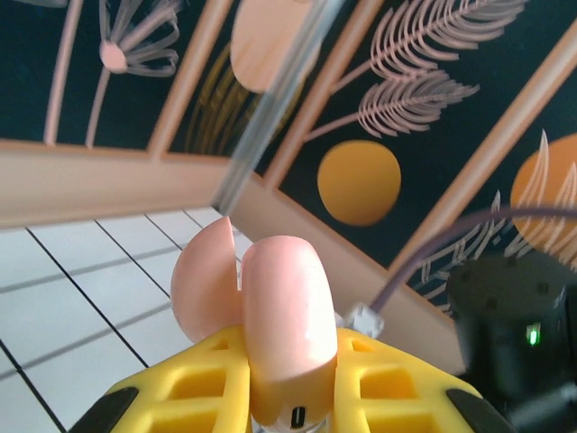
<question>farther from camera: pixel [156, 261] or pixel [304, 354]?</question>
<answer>Pixel [156, 261].</answer>
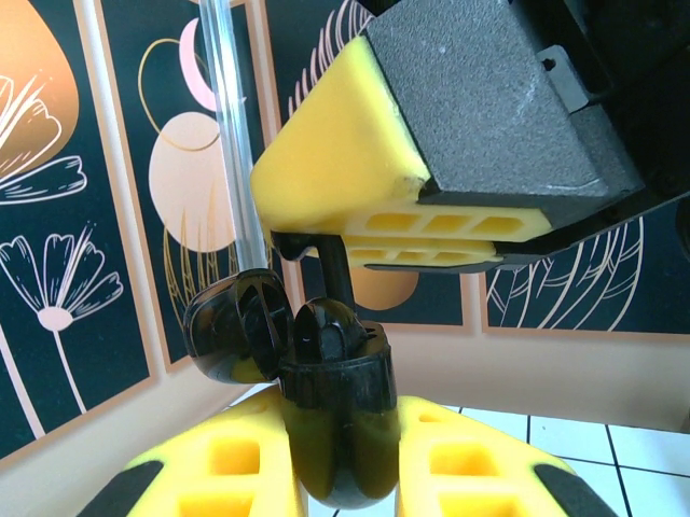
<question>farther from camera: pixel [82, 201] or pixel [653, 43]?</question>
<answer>Pixel [82, 201].</answer>
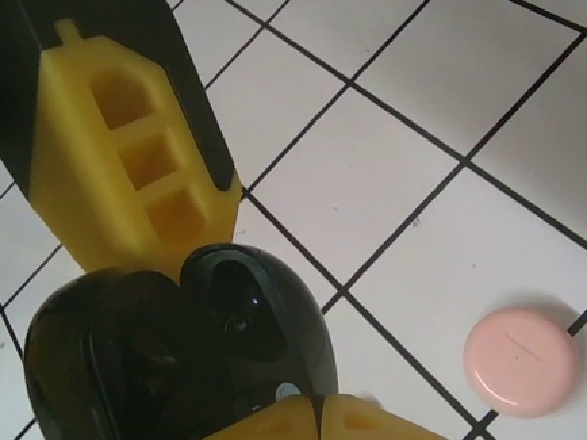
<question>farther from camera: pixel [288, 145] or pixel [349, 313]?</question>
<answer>Pixel [288, 145].</answer>
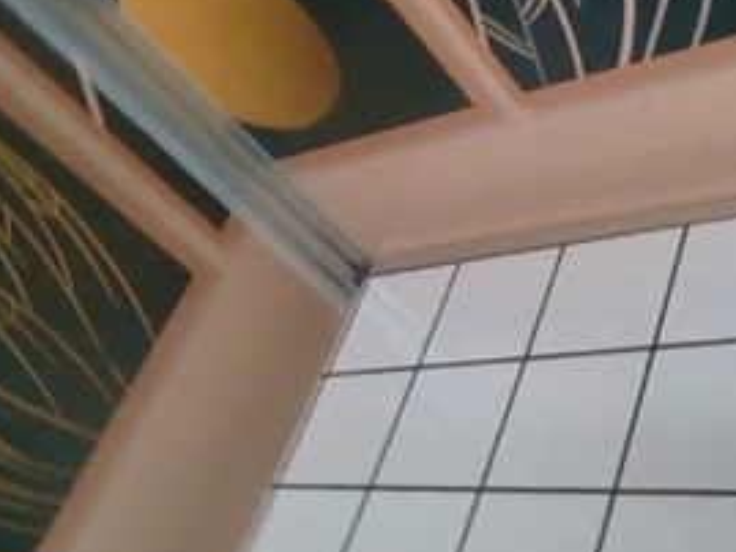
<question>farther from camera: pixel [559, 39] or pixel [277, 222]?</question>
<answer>Pixel [277, 222].</answer>
